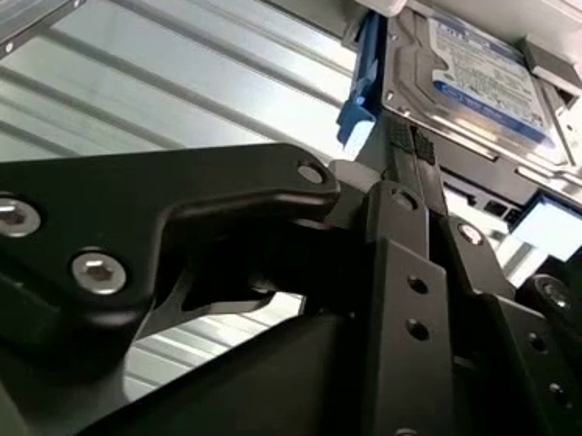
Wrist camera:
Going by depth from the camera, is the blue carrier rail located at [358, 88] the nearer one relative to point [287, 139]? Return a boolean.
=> true
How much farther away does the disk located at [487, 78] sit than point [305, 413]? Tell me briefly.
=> Just about 19.4 centimetres.
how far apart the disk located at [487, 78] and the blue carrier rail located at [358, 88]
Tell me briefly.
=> Around 7.8 centimetres, point to point.
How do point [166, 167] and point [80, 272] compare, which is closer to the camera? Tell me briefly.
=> Point [80, 272] sits closer.
